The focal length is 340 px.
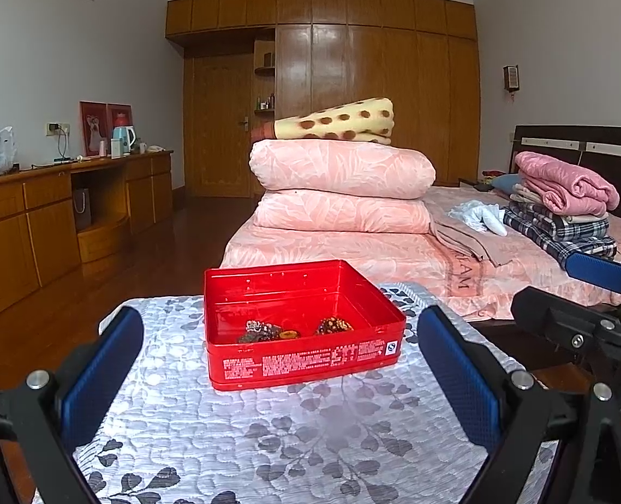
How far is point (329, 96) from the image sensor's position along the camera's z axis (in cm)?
328.2

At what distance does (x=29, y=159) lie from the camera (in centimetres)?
153.5

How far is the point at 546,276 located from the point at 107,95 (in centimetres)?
322.5

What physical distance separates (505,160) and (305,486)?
335.4 cm

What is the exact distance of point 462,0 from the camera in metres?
2.794

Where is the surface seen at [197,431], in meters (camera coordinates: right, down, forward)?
(-0.110, 0.188, 0.295)

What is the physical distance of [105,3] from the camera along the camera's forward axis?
6.177 ft

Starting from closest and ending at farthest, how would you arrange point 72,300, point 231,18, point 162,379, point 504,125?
point 162,379
point 72,300
point 504,125
point 231,18

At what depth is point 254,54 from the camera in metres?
3.605

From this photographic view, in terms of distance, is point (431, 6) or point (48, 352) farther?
point (431, 6)

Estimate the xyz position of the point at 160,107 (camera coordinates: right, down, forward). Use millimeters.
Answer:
(-1696, -1619, 3281)

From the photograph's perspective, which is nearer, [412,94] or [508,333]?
[508,333]

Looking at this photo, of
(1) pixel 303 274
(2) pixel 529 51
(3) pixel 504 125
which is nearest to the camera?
(1) pixel 303 274

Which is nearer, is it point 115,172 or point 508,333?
point 508,333

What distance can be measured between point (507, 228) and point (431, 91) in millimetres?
2574

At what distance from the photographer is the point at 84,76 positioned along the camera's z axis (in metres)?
1.924

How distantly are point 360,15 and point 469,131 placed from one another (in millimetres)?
1755

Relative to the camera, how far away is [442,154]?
339.8cm

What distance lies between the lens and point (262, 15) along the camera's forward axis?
2.991 meters

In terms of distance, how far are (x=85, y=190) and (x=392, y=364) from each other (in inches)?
79.02

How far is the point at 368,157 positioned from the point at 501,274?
1.946 feet

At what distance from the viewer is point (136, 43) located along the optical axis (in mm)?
2544

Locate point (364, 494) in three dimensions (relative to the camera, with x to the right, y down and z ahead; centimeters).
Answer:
(5.1, 21.3, 23.5)
